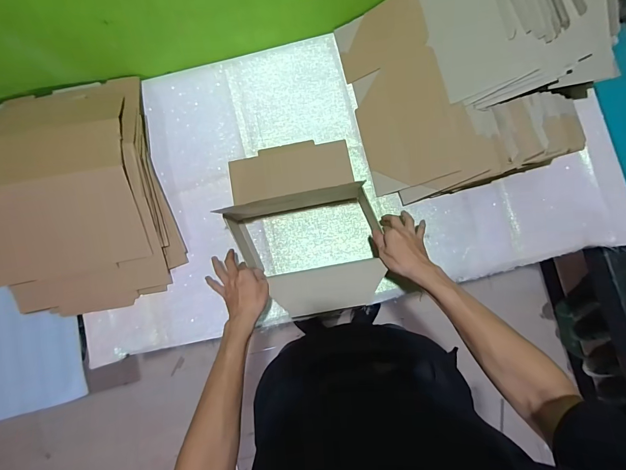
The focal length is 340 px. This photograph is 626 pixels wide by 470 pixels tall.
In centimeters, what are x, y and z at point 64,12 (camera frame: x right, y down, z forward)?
(-44.6, -39.9, 60.7)

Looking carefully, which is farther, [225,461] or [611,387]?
[611,387]

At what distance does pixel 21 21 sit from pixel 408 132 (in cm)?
75.3

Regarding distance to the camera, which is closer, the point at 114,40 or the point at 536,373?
the point at 536,373

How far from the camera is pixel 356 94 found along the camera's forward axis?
2.537 feet

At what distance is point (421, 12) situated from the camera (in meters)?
0.694

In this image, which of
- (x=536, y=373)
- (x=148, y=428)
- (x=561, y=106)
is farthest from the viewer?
(x=148, y=428)

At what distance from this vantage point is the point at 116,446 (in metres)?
1.585

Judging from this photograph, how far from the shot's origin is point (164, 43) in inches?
29.00

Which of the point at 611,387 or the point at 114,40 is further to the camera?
the point at 611,387

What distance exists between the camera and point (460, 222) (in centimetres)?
74.9

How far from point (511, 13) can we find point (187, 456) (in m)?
0.879

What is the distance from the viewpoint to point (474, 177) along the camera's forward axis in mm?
671

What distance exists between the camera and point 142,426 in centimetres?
163.1

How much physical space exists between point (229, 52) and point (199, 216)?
39.5cm

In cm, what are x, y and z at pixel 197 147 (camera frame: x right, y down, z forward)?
(-27.0, -20.4, 79.1)

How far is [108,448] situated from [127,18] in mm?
1788

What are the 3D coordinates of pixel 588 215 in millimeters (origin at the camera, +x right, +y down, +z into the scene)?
(595, -42, 731)

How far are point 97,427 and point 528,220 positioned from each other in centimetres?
194.3

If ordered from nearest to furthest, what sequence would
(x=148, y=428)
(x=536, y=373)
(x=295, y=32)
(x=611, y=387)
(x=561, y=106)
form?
(x=536, y=373), (x=561, y=106), (x=295, y=32), (x=611, y=387), (x=148, y=428)

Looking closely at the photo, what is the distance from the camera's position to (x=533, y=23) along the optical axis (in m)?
0.613

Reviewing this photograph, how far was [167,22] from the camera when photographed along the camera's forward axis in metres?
0.687

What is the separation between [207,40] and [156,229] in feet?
1.433
